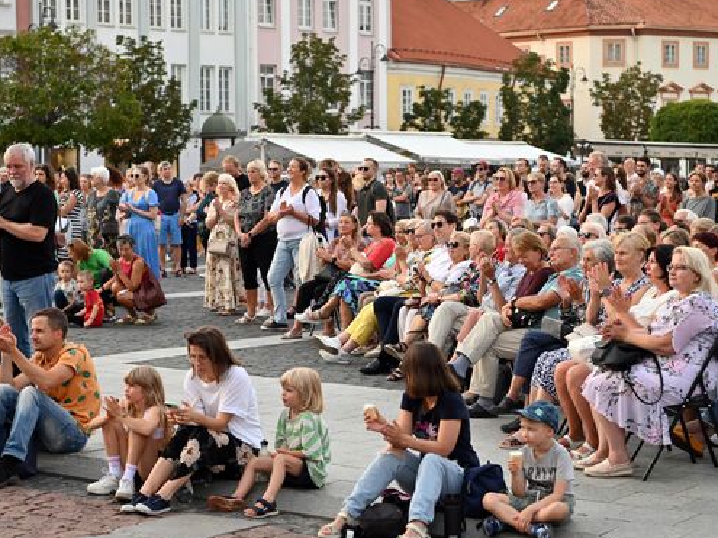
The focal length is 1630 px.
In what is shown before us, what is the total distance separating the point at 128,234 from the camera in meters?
21.9

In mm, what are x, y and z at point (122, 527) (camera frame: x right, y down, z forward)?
(-1301, 1421, 8928)

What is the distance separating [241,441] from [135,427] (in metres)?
0.63

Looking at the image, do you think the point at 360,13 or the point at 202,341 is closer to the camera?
the point at 202,341

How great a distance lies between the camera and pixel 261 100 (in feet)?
223

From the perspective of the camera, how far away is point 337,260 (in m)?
16.5

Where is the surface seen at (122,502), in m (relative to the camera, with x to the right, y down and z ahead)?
(-1.39, 1.38, 9.56)

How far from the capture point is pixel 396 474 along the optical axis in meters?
8.69

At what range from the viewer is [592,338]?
10.6 meters

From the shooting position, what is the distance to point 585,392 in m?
10.1

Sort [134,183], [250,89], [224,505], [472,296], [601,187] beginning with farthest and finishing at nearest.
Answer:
1. [250,89]
2. [134,183]
3. [601,187]
4. [472,296]
5. [224,505]

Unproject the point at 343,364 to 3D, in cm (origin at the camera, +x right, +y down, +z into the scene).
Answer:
(-15, 89, 1510)

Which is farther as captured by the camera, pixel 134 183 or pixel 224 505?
pixel 134 183

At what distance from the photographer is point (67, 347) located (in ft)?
34.7

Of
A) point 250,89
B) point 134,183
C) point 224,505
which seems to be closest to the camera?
point 224,505

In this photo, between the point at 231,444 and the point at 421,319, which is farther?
the point at 421,319

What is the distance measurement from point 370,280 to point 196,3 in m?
51.1

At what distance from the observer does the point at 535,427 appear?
852 cm

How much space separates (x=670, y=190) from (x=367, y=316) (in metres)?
6.47

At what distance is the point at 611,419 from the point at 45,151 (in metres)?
40.1

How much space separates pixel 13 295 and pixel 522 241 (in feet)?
12.6

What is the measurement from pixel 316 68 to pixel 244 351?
1833 inches

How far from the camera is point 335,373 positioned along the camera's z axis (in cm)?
1456
